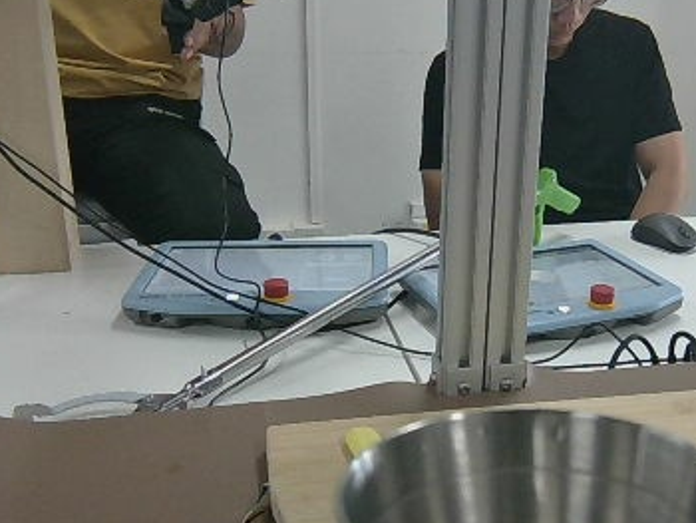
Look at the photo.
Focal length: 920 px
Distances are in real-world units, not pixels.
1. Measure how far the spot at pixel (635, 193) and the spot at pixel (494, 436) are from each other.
1.634m
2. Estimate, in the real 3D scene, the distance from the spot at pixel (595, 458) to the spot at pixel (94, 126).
1.546m
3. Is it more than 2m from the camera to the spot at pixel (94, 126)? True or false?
False
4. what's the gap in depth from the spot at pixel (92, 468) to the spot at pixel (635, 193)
1.087m
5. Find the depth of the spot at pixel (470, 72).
0.590m
